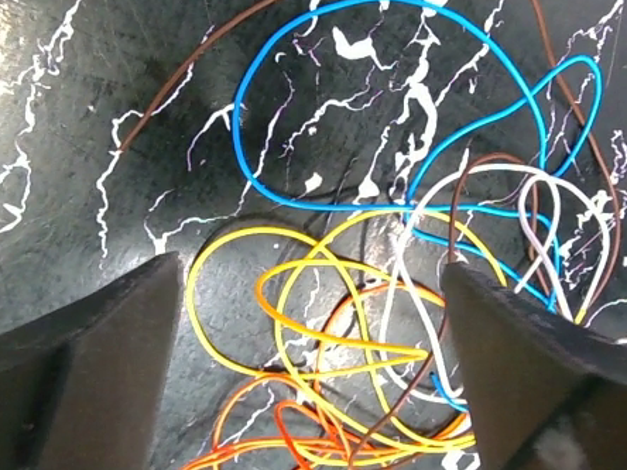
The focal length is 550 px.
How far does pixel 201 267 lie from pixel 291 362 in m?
0.053

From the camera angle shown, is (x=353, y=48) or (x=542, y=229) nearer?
(x=353, y=48)

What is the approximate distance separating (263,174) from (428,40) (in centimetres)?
7.4

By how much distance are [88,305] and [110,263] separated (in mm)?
82

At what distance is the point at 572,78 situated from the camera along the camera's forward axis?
0.682 feet

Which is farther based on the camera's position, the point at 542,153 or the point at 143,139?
the point at 542,153

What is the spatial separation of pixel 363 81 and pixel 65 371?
0.136 metres

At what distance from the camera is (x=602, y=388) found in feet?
0.247

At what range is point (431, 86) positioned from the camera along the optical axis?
0.193m

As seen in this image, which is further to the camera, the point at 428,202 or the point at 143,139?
the point at 428,202

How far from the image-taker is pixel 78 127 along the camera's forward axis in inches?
6.52

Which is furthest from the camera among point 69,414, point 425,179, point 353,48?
point 425,179

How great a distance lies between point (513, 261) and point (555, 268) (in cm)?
2.1

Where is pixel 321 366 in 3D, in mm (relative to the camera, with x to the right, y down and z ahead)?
(3, 51, 218)

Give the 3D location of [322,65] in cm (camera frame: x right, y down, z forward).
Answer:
(0.3, -5.6, 18.0)

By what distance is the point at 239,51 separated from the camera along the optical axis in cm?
17.1

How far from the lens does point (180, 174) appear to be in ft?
0.586

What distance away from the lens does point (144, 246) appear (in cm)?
18.4

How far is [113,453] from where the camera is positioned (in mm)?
109

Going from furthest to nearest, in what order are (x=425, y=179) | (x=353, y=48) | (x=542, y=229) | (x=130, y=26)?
(x=542, y=229) > (x=425, y=179) > (x=353, y=48) > (x=130, y=26)

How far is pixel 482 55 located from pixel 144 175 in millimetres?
125

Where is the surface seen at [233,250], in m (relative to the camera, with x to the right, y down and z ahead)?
(-0.028, 0.005, 0.193)

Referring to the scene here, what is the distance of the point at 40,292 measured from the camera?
7.06 inches
